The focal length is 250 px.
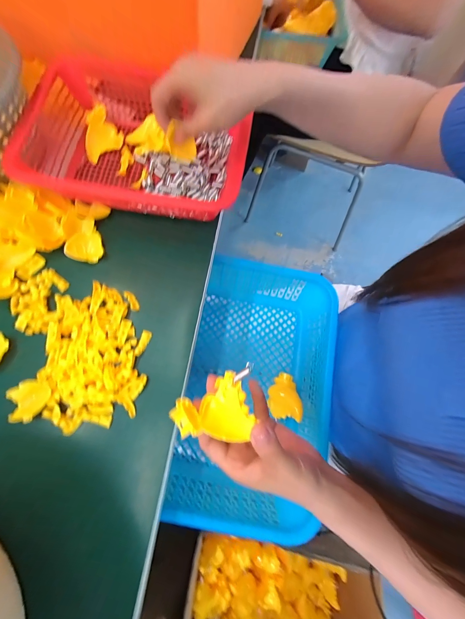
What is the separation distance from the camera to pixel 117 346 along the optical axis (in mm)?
299

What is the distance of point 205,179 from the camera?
0.376 metres

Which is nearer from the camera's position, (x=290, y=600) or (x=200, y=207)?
(x=200, y=207)

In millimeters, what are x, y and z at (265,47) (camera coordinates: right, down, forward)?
(79, -629, 601)

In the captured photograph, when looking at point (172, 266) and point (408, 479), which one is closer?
point (408, 479)

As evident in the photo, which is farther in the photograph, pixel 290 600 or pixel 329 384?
pixel 290 600

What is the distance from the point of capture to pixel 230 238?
1.195 metres

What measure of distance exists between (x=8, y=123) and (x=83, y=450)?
18.32 inches

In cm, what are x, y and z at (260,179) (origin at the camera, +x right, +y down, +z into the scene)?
(15.8, -72.4, 140.0)

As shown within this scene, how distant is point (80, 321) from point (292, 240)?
1124 mm

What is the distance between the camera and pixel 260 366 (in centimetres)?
43.0

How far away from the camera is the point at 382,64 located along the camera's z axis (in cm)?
67.7

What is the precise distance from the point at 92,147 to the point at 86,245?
0.162 meters

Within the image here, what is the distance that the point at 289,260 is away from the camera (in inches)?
46.93

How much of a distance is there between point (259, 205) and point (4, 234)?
4.349 ft

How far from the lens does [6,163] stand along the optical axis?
29.8 centimetres

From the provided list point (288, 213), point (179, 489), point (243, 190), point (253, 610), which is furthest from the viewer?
point (288, 213)

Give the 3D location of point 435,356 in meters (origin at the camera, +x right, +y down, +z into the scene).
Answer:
(0.146, 0.034, 0.180)

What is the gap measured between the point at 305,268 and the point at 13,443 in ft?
3.698

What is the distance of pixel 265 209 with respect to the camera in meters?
1.492

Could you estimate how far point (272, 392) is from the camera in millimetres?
393

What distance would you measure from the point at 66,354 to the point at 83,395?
5.2 cm

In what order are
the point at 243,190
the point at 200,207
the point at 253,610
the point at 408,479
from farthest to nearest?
1. the point at 243,190
2. the point at 253,610
3. the point at 200,207
4. the point at 408,479
